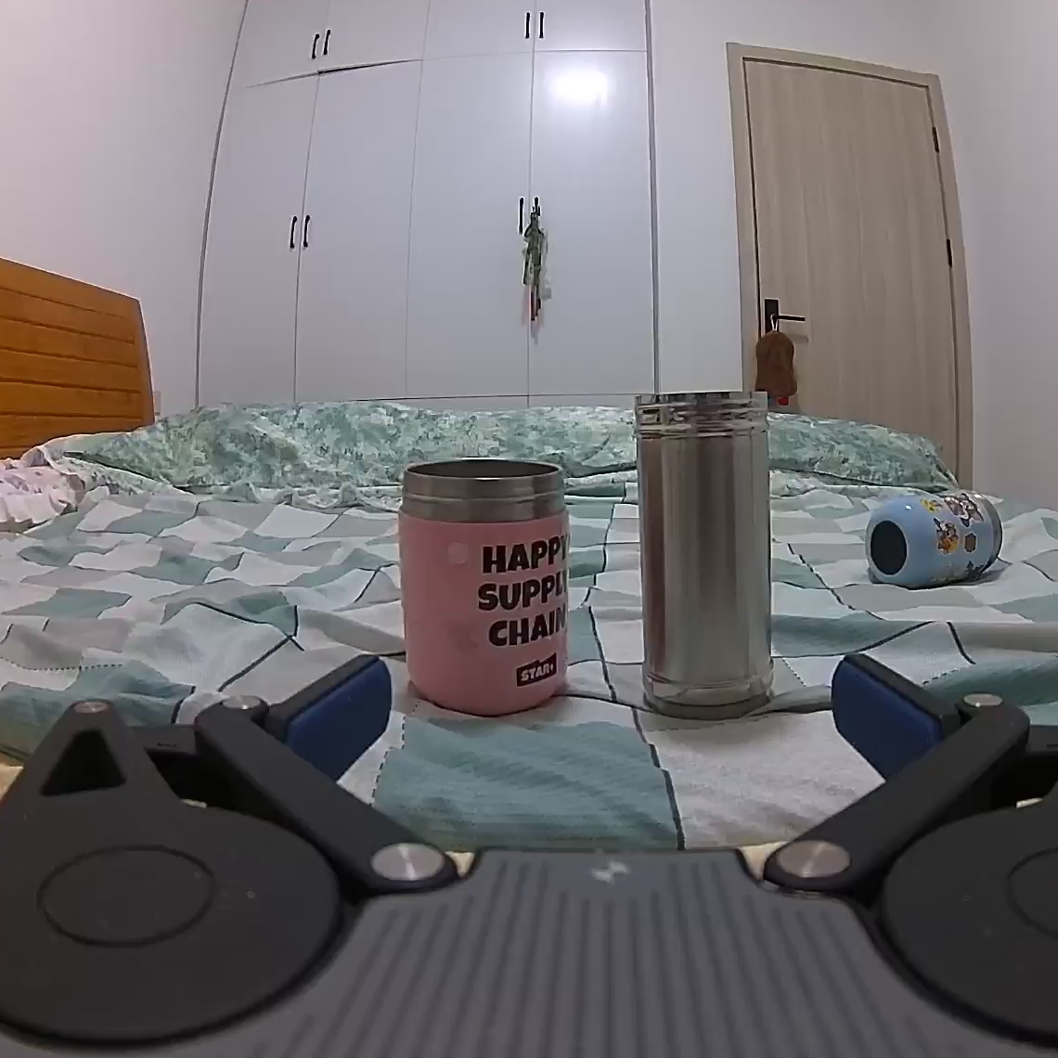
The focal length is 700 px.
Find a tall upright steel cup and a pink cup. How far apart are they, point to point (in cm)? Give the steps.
Tall upright steel cup: at (704, 554), depth ≈ 29.8 cm
Pink cup: at (486, 585), depth ≈ 29.2 cm
Gap across the image ≈ 9.4 cm
Depth gap = 29.8 - 29.2 = 0.6 cm
Total distance = sqrt(gap across the image^2 + depth gap^2) = sqrt(9.4^2 + 0.6^2) = 9.4 cm
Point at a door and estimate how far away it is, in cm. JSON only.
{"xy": [846, 242], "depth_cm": 232.8}
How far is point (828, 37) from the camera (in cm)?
226.5
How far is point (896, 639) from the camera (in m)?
0.36
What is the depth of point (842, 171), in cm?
230.8
